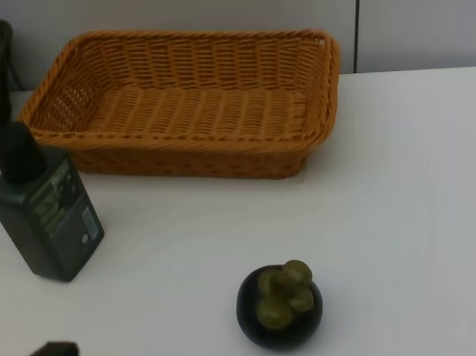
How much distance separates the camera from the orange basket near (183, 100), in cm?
Somewhere near 67.9 cm.
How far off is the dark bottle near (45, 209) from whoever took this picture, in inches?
It's 17.4 in away.
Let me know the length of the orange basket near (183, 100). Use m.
It's 0.320 m long.
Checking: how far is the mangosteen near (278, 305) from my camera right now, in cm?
The camera is 40.4 cm from the mangosteen near (278, 305).
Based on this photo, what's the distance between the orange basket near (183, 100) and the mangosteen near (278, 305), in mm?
That's roughly 356 mm.
